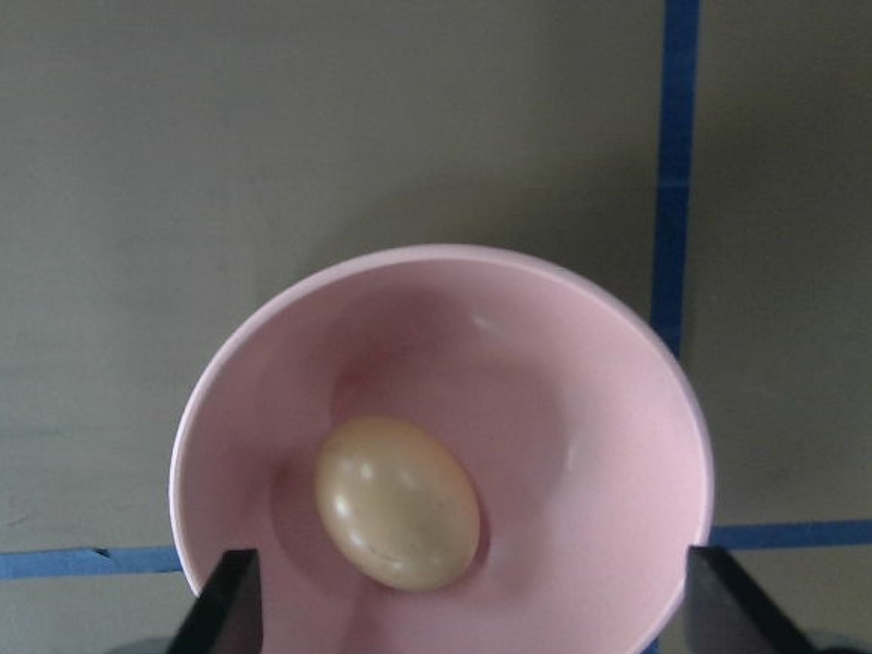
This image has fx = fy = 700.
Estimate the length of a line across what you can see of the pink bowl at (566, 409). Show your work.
Real span ≈ 13.0 cm
Opposite edges: (173, 459), (710, 459)
Span in pixels = 710 − 173 = 537 px
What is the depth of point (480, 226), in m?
0.208
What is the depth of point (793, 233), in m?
0.210
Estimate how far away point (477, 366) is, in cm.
21.0
